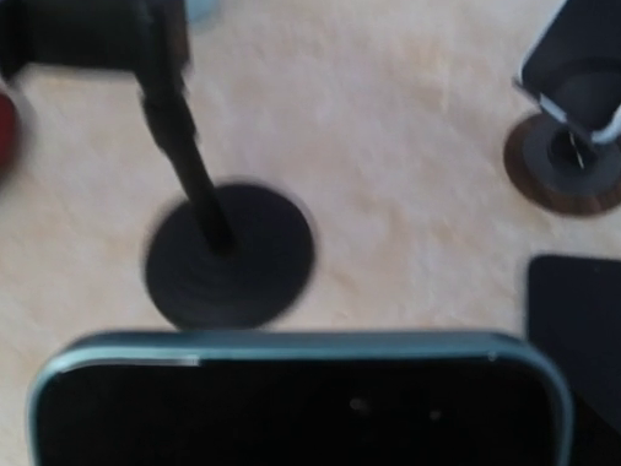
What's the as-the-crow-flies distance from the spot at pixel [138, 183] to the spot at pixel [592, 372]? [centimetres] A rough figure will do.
about 33 cm
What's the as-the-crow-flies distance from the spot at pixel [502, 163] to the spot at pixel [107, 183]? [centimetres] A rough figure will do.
about 29 cm
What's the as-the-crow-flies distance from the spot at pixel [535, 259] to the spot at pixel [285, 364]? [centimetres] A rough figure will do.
about 34 cm
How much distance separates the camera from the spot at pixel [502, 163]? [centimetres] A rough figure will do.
about 43 cm
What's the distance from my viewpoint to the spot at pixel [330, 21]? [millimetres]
about 531 mm
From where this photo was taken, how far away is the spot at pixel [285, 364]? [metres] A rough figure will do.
about 0.07 m
